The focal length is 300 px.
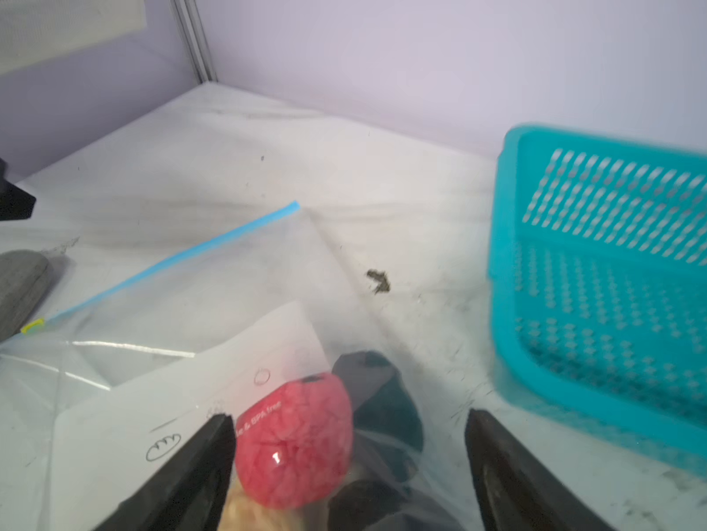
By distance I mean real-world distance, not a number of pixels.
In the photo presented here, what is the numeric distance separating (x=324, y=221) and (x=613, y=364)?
1.009ft

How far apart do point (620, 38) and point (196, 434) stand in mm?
501

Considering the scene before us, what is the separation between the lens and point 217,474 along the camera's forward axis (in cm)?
8.5

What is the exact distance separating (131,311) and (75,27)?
32.9 cm

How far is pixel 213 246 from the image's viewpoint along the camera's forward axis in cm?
34.1

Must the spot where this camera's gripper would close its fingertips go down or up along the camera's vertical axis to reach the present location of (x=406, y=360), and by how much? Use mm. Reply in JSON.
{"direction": "down", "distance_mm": 30}

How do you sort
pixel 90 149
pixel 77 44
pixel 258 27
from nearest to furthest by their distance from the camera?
pixel 77 44 < pixel 90 149 < pixel 258 27

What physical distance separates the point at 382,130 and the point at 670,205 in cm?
36.2

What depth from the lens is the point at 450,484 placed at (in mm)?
213

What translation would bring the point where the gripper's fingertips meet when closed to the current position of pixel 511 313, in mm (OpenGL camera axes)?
(93, 22, -78)

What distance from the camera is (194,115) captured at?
1.728 ft

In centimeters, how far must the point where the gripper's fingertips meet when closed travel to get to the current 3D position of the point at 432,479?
16.2

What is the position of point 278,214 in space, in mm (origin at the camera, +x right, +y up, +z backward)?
(-95, 60, -372)

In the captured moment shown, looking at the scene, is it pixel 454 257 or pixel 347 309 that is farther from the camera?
pixel 454 257

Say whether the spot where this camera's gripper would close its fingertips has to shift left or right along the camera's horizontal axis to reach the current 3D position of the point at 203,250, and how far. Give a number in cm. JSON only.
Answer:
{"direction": "left", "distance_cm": 16.9}

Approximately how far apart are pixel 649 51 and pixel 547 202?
0.189m

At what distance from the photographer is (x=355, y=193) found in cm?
39.7

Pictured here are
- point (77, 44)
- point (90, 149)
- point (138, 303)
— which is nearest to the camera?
point (138, 303)

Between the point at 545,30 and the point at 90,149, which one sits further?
the point at 90,149

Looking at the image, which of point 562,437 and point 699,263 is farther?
point 699,263

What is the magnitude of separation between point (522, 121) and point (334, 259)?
33.4 cm

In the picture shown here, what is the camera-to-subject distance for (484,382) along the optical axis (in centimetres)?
25.5

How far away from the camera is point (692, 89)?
0.329 meters

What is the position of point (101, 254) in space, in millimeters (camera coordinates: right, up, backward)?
(-288, 12, -333)

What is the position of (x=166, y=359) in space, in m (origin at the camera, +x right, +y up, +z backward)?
(-0.166, -0.078, -0.262)

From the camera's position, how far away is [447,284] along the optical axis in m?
0.313

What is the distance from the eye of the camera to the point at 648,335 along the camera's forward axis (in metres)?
0.280
